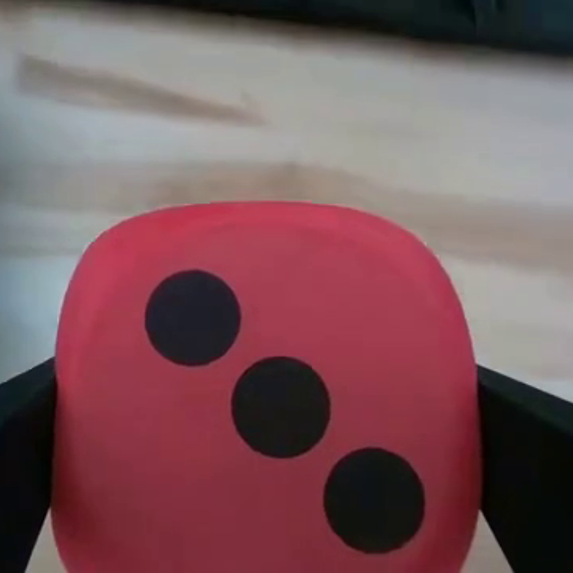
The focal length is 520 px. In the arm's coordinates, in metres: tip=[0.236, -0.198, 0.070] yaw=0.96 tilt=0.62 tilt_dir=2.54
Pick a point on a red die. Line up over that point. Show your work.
Red die: pixel (268, 390)
Going straight down, the gripper lands at: (260, 376)
Offset right in the image ~ 0.000 m
Offset up in the image ~ -0.005 m
Image right, in the arm's axes = (cos(yaw), sin(yaw)) = (cos(0.96), sin(0.96)) = (0.574, 0.819)
Image up, in the arm's axes = (-sin(yaw), cos(yaw)) = (-0.819, 0.574)
Move = offset right * image right + offset up * image up = 0.000 * (0.574, 0.819) + (-0.005) * (-0.819, 0.574) = (0.004, -0.003) m
Target = tip + move = (0.236, -0.198) + (0.004, -0.003) = (0.240, -0.201) m
Length of the move = sqrt(0.004**2 + (-0.003)**2) = 0.005 m
Lined up already (within 0.02 m)? 0.005 < 0.02, so yes
